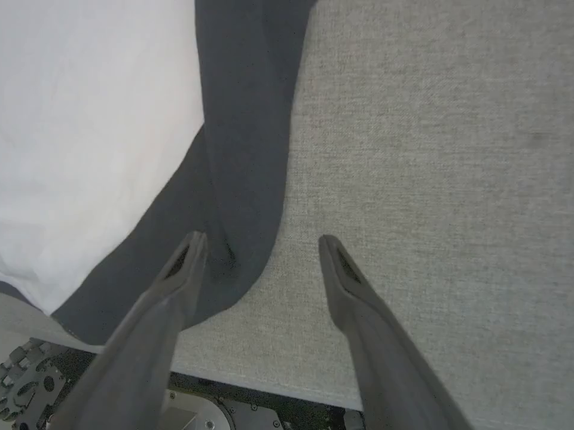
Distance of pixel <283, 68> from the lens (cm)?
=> Pixel <283, 68> sits about 13.0 cm away.
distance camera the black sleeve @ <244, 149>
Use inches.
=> Somewhere near 5.1 in.
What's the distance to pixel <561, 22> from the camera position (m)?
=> That's 0.117 m.
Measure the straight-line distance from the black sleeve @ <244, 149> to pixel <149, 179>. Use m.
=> Straight line: 0.055 m.
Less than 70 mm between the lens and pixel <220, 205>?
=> no
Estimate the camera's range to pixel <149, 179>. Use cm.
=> It's about 14.4 cm away.
